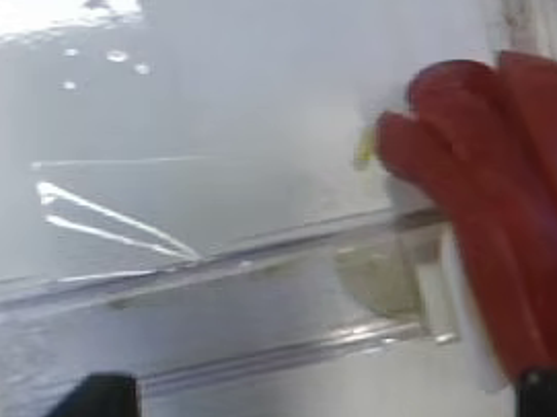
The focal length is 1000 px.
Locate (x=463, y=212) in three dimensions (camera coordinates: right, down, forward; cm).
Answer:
(3.8, 0.1, 20.3)

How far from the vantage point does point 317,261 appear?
269mm

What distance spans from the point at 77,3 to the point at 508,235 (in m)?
0.13

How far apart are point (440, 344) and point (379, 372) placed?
0.061 ft

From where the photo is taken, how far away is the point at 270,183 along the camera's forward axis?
0.27m

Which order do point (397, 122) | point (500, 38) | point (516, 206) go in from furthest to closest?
point (500, 38) → point (397, 122) → point (516, 206)

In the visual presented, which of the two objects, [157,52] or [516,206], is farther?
[157,52]

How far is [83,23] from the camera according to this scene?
262 millimetres

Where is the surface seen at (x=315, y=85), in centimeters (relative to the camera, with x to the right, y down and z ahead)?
(1.0, -3.2, 26.3)

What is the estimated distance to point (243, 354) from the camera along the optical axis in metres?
0.27

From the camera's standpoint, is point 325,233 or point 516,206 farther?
point 325,233

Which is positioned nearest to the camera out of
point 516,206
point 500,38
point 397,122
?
point 516,206

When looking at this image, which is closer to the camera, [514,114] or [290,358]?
[514,114]

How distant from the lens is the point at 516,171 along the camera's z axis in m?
0.21

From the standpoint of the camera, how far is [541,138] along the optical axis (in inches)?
8.18

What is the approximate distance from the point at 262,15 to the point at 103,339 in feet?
0.32

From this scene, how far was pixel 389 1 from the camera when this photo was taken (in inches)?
10.20

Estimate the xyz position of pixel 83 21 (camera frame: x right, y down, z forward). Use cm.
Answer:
(-5.0, -4.8, 26.2)

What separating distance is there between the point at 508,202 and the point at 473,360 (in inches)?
1.46

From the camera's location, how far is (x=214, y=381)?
10.78 inches

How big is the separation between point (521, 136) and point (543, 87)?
12 mm

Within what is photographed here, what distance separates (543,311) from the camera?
20.7 centimetres
